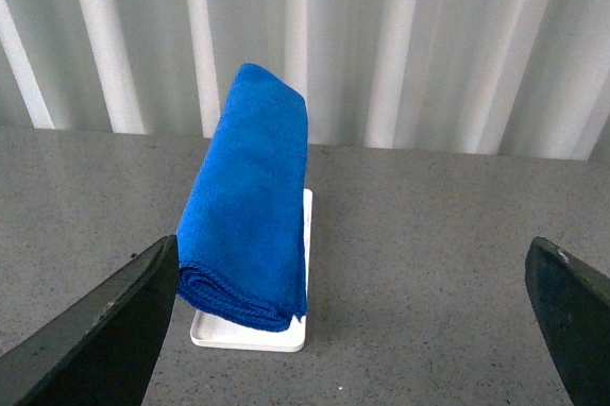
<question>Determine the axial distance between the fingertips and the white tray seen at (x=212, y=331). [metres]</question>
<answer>0.187 m</answer>
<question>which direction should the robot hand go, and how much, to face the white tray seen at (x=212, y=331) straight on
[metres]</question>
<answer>0.100 m to the left, 0.263 m down</answer>
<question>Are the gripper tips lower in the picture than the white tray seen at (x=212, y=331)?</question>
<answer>no</answer>
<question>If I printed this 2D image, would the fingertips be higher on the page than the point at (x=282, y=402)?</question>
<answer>yes</answer>
